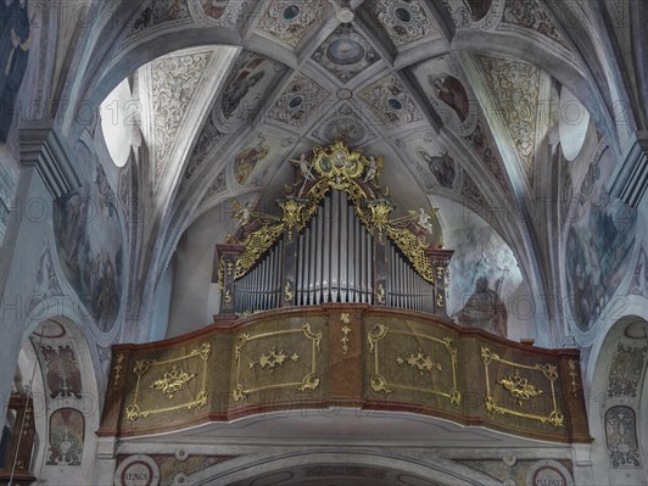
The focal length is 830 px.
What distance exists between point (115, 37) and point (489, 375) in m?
7.31

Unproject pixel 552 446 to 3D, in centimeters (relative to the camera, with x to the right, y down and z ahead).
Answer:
(346, 308, 1247)

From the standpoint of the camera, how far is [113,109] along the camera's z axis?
13743 mm

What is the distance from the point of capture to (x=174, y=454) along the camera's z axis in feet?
41.4

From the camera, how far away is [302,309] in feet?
39.3

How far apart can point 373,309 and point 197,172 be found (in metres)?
5.34

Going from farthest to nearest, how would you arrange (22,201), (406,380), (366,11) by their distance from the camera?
(366,11) → (406,380) → (22,201)

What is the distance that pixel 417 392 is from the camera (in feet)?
38.0

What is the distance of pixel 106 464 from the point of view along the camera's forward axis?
12.4 metres

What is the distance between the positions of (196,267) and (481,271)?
5892 millimetres

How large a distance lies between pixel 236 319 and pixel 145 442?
2.30 metres

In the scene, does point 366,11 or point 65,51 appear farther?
point 366,11

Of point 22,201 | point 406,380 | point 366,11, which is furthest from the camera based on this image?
point 366,11

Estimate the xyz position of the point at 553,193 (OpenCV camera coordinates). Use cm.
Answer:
(399, -87, 1430)

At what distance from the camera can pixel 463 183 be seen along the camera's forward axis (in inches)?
641

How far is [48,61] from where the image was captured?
10194 millimetres

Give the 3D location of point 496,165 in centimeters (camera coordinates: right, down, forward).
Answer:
(316, -143, 1512)

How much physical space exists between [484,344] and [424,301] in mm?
2394

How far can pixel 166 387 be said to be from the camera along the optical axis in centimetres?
1266

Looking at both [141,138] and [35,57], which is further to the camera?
[141,138]

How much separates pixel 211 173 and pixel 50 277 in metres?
5.58

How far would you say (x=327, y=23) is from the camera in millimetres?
14509

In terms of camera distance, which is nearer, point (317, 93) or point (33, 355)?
point (33, 355)
